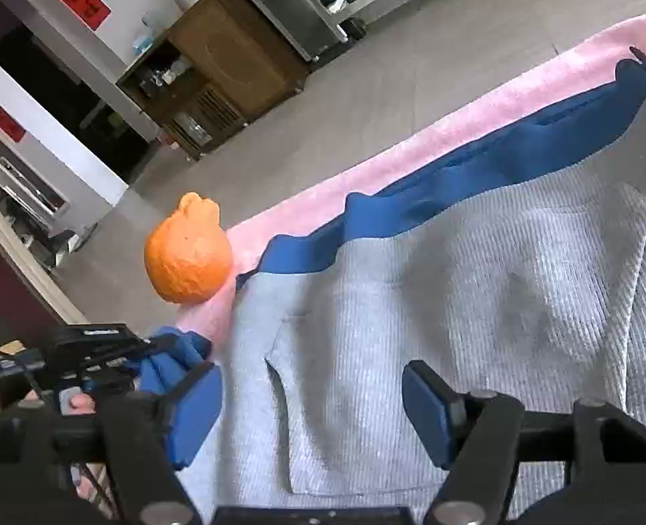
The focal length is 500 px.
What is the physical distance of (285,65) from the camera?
210.2 centimetres

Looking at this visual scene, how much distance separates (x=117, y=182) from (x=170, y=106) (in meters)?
1.365

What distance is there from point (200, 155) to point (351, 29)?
1013 millimetres

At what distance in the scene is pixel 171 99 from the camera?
2283 mm

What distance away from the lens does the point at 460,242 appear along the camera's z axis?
11.86 inches

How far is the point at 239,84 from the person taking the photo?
2.143 metres

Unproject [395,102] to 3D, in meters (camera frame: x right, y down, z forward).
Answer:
(0.221, -0.484, 1.454)

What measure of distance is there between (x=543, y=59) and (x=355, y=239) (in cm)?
99.5

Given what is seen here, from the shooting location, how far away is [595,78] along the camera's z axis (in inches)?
13.10

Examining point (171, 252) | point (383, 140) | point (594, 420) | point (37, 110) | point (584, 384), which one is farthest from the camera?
point (37, 110)

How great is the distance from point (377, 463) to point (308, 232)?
260 mm

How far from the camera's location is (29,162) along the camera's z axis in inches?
131.21

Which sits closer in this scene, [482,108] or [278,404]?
[278,404]

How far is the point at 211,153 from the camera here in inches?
96.74

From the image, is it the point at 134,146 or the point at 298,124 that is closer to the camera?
the point at 298,124

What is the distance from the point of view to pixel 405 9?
196.4cm

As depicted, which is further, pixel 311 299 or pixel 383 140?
pixel 383 140

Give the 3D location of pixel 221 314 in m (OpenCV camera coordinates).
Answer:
(-0.100, 0.051, 0.485)

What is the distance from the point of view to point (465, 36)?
143.8 centimetres

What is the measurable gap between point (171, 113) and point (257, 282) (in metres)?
2.194

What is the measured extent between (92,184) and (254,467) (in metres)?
3.533

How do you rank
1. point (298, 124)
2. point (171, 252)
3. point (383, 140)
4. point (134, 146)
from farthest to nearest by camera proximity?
point (134, 146) → point (298, 124) → point (383, 140) → point (171, 252)

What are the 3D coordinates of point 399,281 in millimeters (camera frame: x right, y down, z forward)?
(50, 13, 326)
